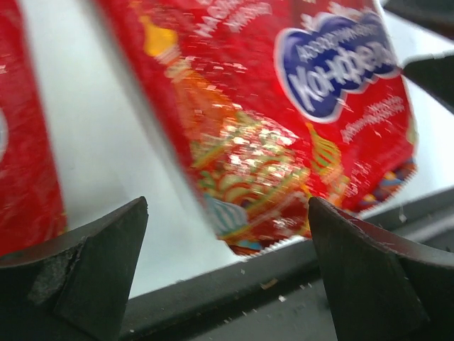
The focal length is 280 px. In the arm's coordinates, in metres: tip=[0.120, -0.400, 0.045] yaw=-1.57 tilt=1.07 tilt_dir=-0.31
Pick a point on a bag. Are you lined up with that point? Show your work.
Bag: pixel (278, 96)
Going straight down, the gripper lands at: (225, 205)
Offset right in the image ~ 0.024 m
Offset up in the image ~ 0.060 m
Image right, in the arm's axes = (cos(yaw), sin(yaw)) = (cos(-1.57), sin(-1.57)) = (0.001, -1.000)
Image up, in the arm's axes = (-sin(yaw), cos(yaw)) = (1.000, 0.001)
Move = offset right * image right + offset up * image up = 0.024 * (0.001, -1.000) + 0.060 * (1.000, 0.001) = (0.060, -0.024) m
Target = tip + move = (0.120, -0.400) + (0.060, -0.024) = (0.180, -0.424) m
Length of the move = sqrt(0.060**2 + (-0.024)**2) = 0.065 m
Lined up (within 0.02 m)? 0.065 >= 0.02, so no
